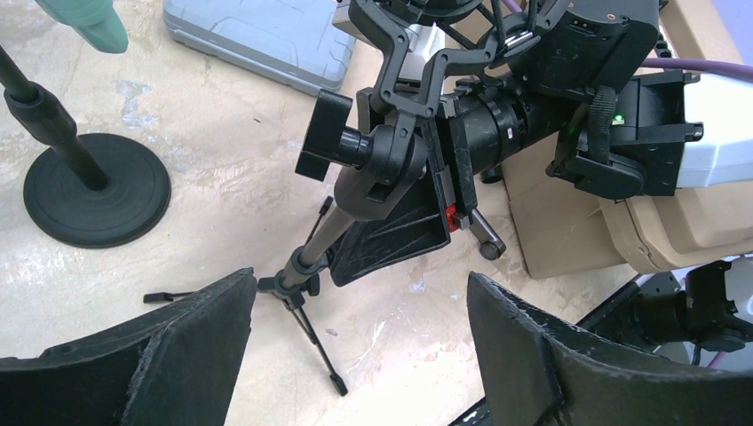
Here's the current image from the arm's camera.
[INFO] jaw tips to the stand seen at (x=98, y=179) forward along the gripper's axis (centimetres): 16
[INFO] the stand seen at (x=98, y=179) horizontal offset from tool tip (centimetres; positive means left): +23
